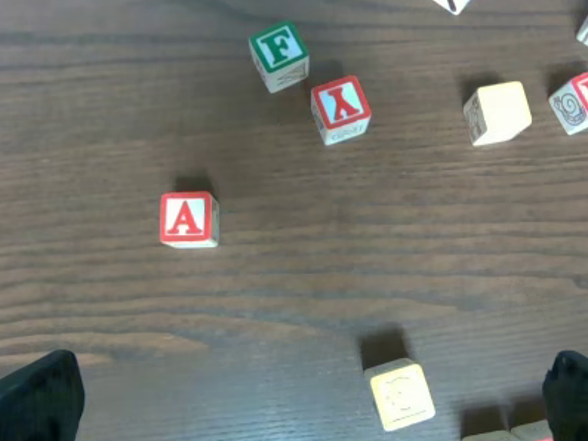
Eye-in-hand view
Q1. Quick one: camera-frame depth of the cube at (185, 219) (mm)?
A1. The camera is 289 mm from the cube at (185, 219).

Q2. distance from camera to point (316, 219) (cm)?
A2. Its depth is about 31.9 cm.

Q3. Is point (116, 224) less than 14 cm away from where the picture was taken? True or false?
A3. false

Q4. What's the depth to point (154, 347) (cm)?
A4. Approximately 30.8 cm.

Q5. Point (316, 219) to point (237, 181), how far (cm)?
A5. roughly 5.9 cm

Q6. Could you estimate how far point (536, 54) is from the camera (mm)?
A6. Depth: 334 mm.

